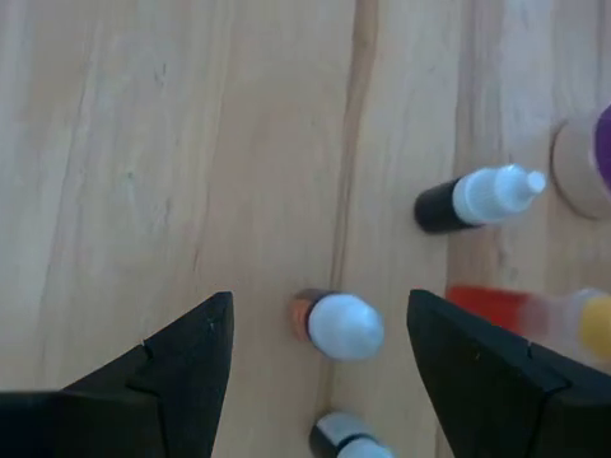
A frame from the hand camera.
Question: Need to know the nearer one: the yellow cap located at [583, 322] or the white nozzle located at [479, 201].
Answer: When the yellow cap located at [583, 322] and the white nozzle located at [479, 201] are compared by distance to the camera, the closer is the yellow cap.

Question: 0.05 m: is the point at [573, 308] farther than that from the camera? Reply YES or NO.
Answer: YES

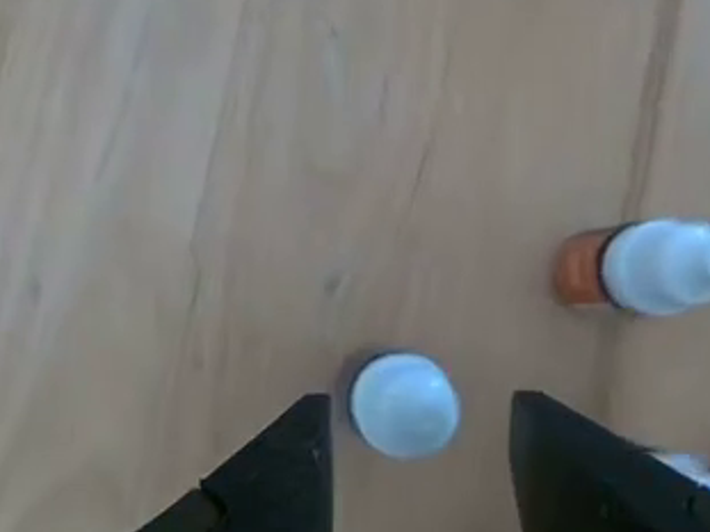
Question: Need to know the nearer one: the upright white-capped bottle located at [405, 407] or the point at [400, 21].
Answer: When the upright white-capped bottle located at [405, 407] and the point at [400, 21] are compared by distance to the camera, the closer is the upright white-capped bottle located at [405, 407].

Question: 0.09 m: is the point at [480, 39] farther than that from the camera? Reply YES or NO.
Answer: YES

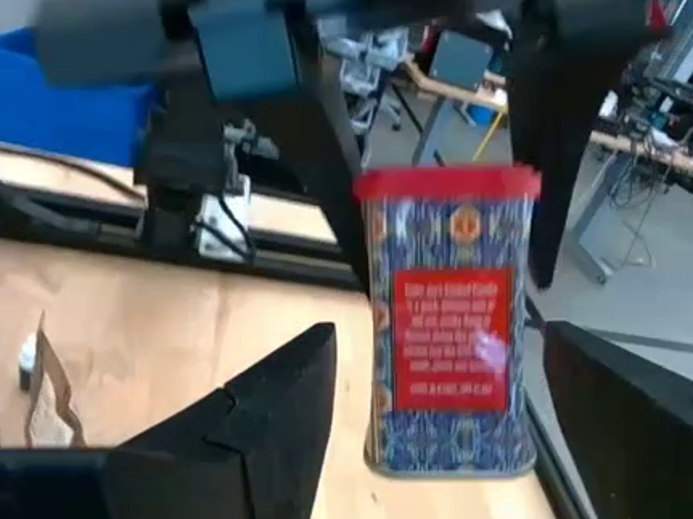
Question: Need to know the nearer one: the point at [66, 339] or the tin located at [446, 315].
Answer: When the point at [66, 339] and the tin located at [446, 315] are compared by distance to the camera, the closer is the tin located at [446, 315].

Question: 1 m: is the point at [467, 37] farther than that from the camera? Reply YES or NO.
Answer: YES

